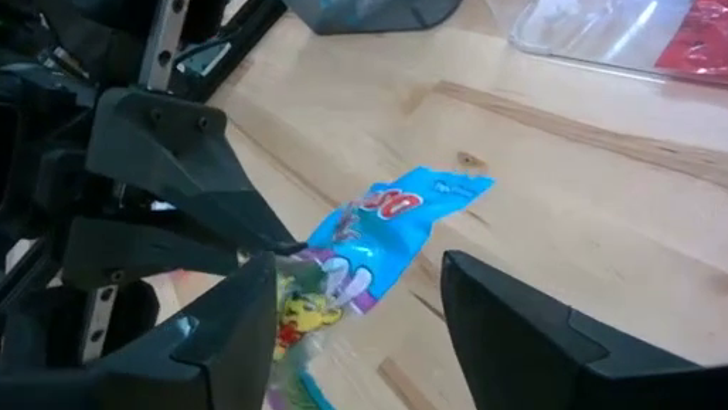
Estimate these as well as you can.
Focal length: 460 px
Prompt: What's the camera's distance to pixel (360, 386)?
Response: 24.7 centimeters

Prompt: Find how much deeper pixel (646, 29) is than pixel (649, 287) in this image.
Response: 6.6 centimeters

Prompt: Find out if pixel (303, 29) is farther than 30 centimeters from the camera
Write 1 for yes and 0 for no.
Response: 1

